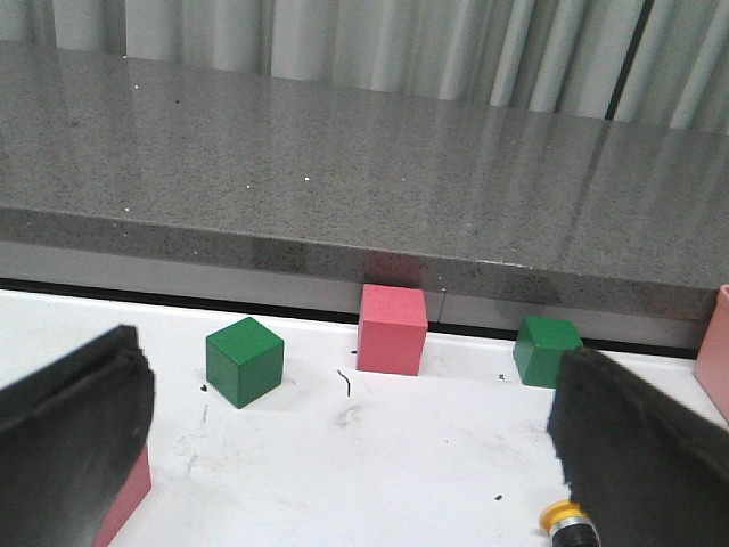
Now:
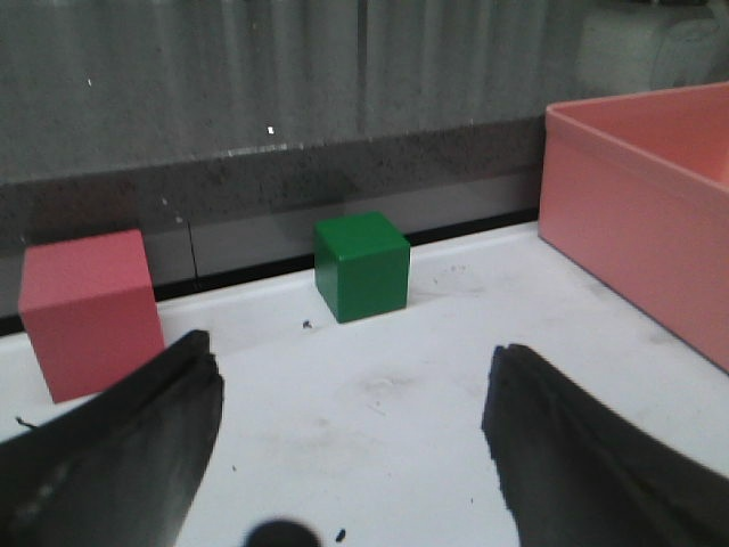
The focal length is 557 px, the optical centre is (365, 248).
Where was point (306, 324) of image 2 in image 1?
[501, 376]
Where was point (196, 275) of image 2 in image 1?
[438, 321]
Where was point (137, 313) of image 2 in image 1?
[415, 339]
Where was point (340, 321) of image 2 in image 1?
[523, 383]
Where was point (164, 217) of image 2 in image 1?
[436, 285]
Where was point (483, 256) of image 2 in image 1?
[640, 374]
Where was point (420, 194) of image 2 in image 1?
[604, 316]
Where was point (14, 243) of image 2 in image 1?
[356, 277]
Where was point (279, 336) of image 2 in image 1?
[483, 379]
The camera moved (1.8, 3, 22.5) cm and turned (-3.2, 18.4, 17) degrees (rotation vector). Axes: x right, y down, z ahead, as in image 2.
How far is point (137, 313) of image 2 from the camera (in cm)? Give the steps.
Same point in image 1: (415, 339)
Lens distortion: small
Corrected for the turn = (415, 339) rotated by (3.2, -18.4, -17) degrees = (257, 317)
Parallax in x = 257 - 137 = 120 px
Pixels from centre = 257 - 365 = -108 px
Depth = (focal length × move right - pixels from centre × move ahead) / parallax = (557 × 1.8 - (-108) × 22.5) / 120 = (1002.6 - (-2430)) / 120 = 3432.6 / 120 = 28.6 cm
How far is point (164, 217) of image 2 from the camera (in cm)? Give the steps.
Same point in image 1: (436, 285)
Lens distortion: small
Corrected for the turn = (436, 285) rotated by (3.2, -18.4, -17) degrees = (261, 258)
Parallax in x = 261 - 164 = 97 px
Pixels from centre = 261 - 365 = -104 px
Depth = (focal length × move right - pixels from centre × move ahead) / parallax = (557 × 1.8 - (-104) × 22.5) / 97 = (1002.6 - (-2340)) / 97 = 3342.6 / 97 = 34.5 cm
